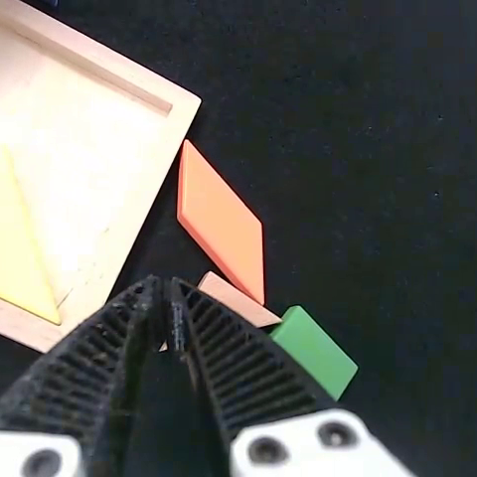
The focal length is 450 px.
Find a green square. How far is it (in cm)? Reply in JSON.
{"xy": [298, 335], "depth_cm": 17.3}
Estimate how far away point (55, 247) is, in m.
0.167
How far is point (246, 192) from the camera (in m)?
0.200
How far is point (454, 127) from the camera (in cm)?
25.1
